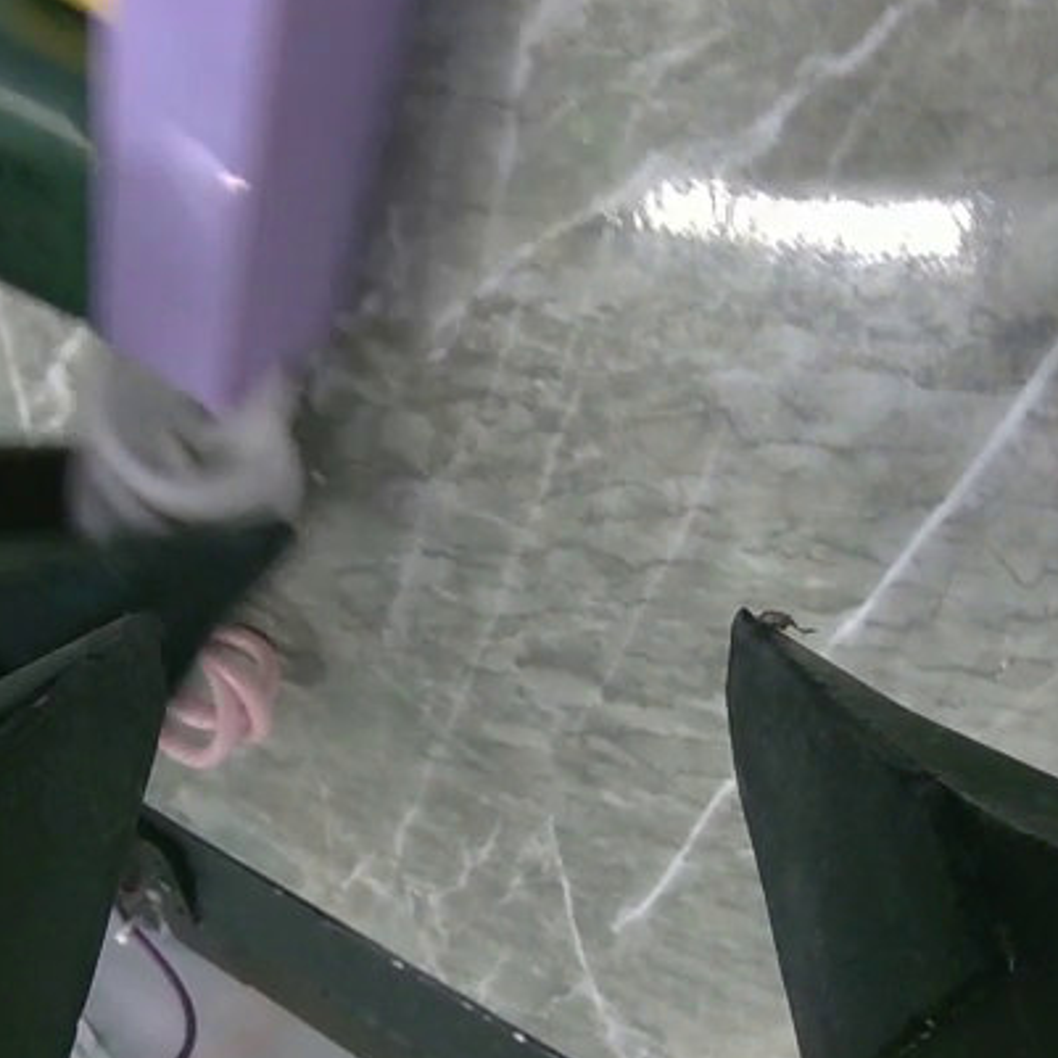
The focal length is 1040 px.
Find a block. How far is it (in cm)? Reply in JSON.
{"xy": [246, 122], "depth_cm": 16.9}
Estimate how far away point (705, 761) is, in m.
0.266
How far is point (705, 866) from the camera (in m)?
0.289
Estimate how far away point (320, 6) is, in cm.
16.7
